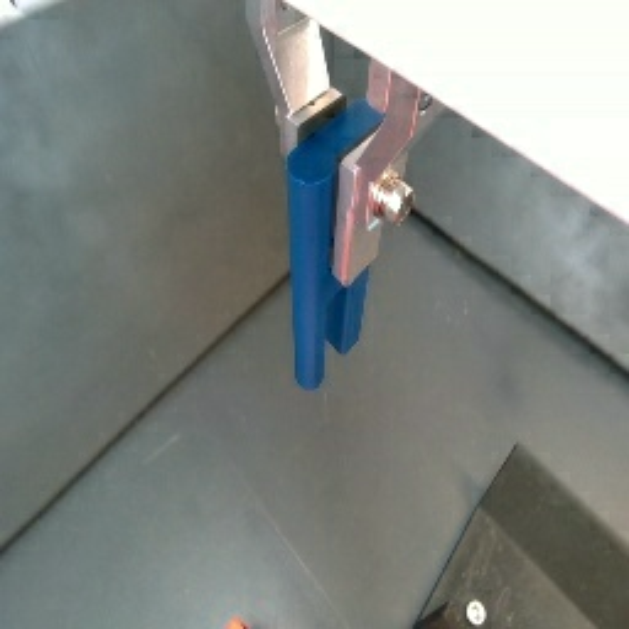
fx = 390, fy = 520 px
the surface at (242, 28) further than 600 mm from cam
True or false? false
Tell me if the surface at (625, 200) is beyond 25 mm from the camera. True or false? true
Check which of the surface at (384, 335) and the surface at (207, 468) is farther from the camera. the surface at (384, 335)
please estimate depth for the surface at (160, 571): 247 mm
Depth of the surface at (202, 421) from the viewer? 294 mm
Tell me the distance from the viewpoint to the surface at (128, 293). 282 mm
